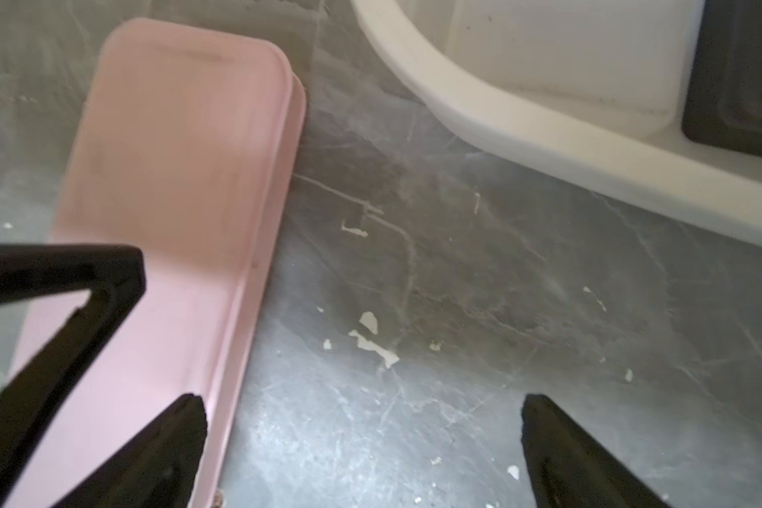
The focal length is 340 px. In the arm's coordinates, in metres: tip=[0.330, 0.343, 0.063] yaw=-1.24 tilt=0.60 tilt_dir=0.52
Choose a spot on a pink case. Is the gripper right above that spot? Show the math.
Pink case: pixel (181, 163)
Where the gripper would land: (373, 355)
Gap right in the picture ≈ -0.078 m
Gap up in the picture ≈ 0.077 m
Picture right, in the arm's axes = (cos(yaw), sin(yaw)) = (cos(-1.24), sin(-1.24)) = (0.325, -0.946)
Picture up, in the arm's axes = (-sin(yaw), cos(yaw)) = (0.946, 0.325)
Move = gap right × picture right + gap up × picture up = -0.078 × (0.325, -0.946) + 0.077 × (0.946, 0.325) = (0.047, 0.099) m
New position = tip + move = (0.330, 0.343) + (0.047, 0.099) = (0.377, 0.442) m
Length of the move = √(0.047² + 0.099²) = 0.110 m
Lined up (within 0.02 m)? 0.110 ≥ 0.02, so no
